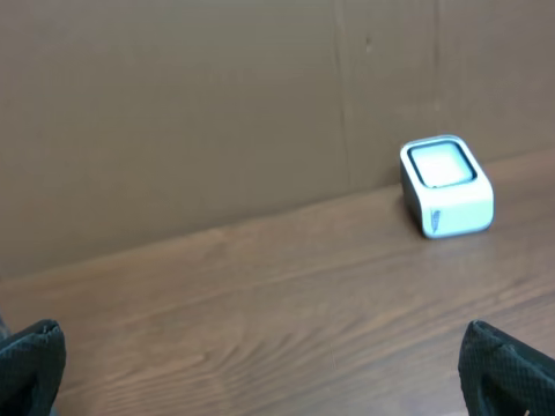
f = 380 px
What is the true 3D distance from the spot at pixel (485,332) to the cardboard wall near (234,104)? (Unit: inches) Number only.
Answer: 20.4
what's the real distance the spot at pixel (445,312) to the spot at pixel (439,348)
(Unit: inches) Number only.
Answer: 1.9
Does the camera see the spot at pixel (406,268) from a shorter distance than the cardboard wall near (234,104)? Return a boolean.
Answer: true
Which object has the greater depth, the spot at pixel (135,322) or the spot at pixel (439,348)?
Answer: spot at pixel (135,322)
Give me the depth of the spot at pixel (485,332). (Unit: inches) Number only.
Answer: 3.3
